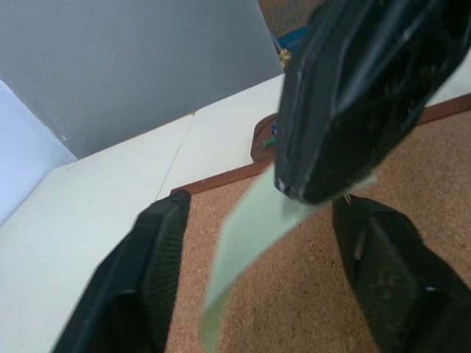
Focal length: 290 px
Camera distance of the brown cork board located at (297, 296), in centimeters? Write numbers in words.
seventeen centimetres
